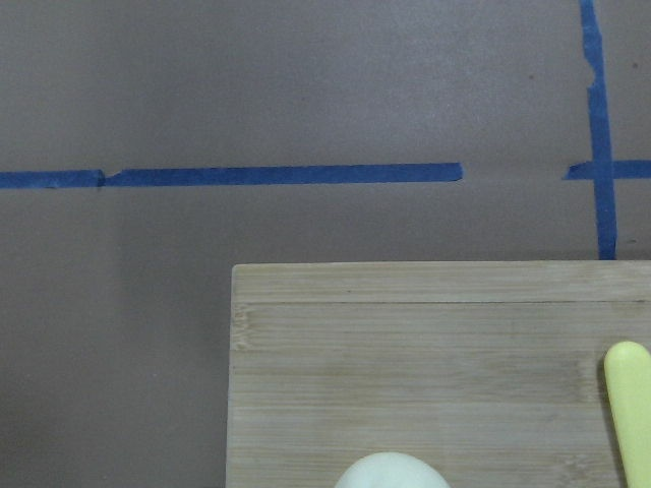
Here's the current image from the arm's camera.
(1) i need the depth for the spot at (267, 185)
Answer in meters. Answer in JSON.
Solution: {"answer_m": 0.255}
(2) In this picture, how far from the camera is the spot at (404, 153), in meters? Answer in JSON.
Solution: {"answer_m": 0.253}
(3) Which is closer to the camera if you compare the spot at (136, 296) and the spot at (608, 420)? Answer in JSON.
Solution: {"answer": "spot at (608, 420)"}
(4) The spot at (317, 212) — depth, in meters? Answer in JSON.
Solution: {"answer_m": 0.252}
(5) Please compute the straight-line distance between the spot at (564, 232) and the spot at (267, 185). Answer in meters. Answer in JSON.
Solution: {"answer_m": 0.158}
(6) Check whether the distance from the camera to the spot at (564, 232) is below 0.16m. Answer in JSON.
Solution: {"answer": false}
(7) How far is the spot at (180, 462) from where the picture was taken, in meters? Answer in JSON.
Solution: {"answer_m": 0.239}
